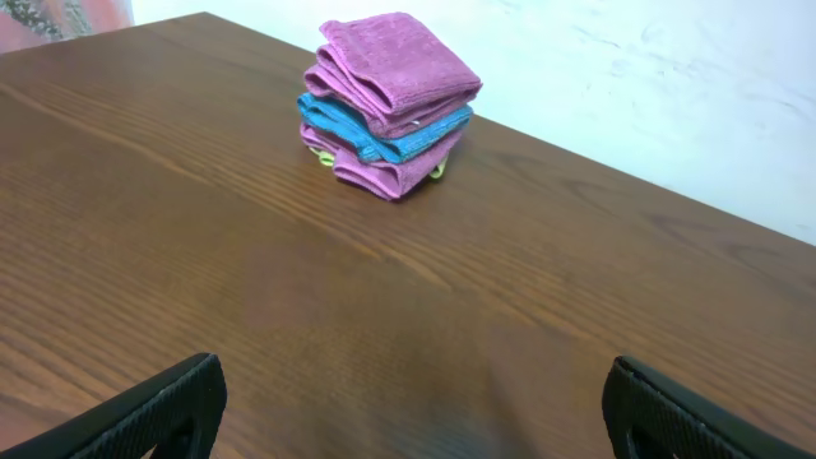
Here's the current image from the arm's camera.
Query: Tell me whether the cloth @ x=327, y=114 is left or right of the end effector.
(a) right
(b) left
Result: (b)
Query: How far forward along the gripper's axis does the cloth @ x=327, y=114 sit relative to the gripper's fingertips?
(a) 0.31 m
(b) 0.50 m
Result: (a)
